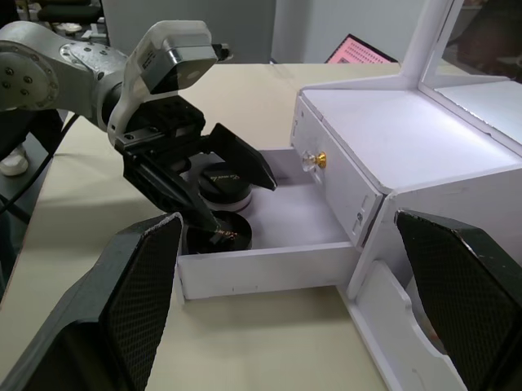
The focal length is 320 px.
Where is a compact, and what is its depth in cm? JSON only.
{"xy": [223, 191], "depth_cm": 29.9}
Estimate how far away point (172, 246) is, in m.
0.09
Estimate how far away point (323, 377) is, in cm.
21.8
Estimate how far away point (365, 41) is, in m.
1.16
